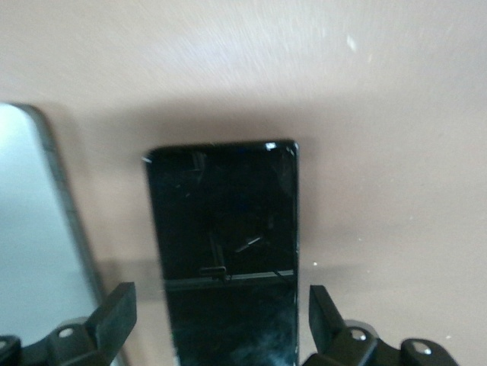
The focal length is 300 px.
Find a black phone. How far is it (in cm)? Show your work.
Position in the image: (224, 252)
Endpoints: (160, 256), (298, 252)
Size in pixels = √((298 - 160)² + (256 - 252)²) = 138 px
Actual size ≈ 7.0 cm
Distance = focal length × actual size / size in pixels = 300 × 7.0 / 138 = 15.2 cm
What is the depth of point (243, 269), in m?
0.150
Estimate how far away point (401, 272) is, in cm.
16.4
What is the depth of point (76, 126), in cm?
13.9
